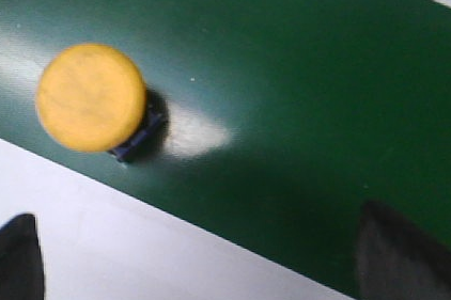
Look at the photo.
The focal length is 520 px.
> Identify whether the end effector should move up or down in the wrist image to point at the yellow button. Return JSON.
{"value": "up"}
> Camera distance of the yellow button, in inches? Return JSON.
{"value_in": 6.7}
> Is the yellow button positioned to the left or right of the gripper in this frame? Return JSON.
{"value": "left"}
